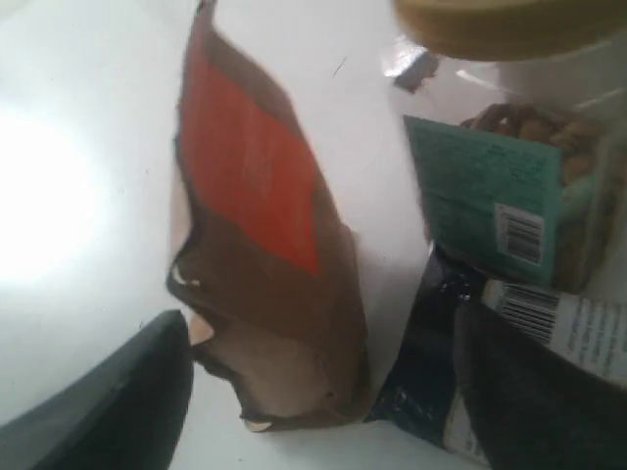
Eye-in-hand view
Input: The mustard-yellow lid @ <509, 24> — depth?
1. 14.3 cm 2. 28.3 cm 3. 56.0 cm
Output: 1.
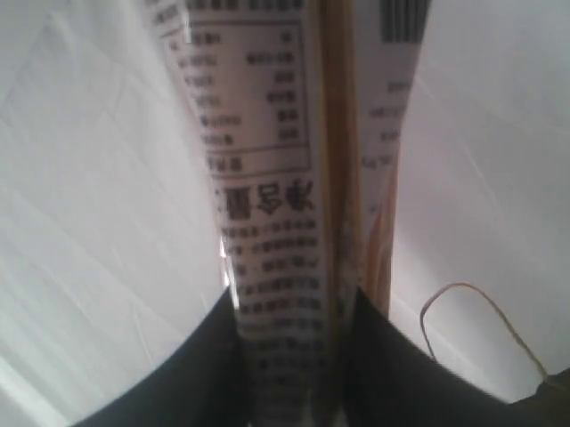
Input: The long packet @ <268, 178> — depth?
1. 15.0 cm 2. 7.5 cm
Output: 2.
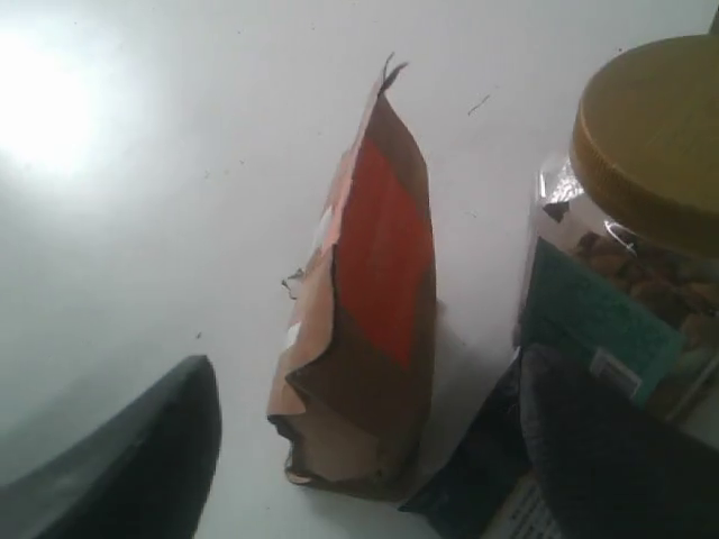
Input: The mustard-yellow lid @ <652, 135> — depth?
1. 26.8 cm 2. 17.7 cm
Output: 2.
